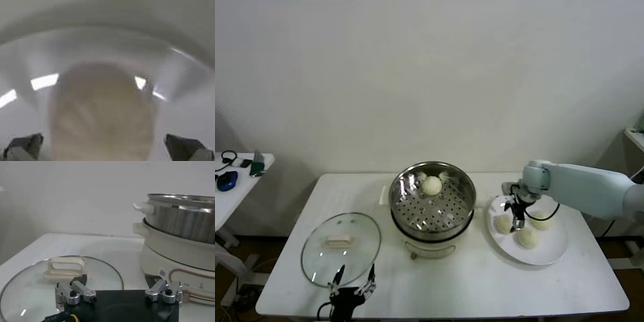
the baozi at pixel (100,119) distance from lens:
25.6 centimeters.
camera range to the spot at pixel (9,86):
23.8 centimeters.
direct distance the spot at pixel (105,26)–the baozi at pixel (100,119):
7.4 centimeters.
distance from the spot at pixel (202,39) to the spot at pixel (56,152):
15.0 centimeters.
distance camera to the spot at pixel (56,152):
25.4 centimeters.
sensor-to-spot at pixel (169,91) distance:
25.7 centimeters.
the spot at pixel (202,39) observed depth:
27.2 centimeters.
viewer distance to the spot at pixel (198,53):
27.2 centimeters.
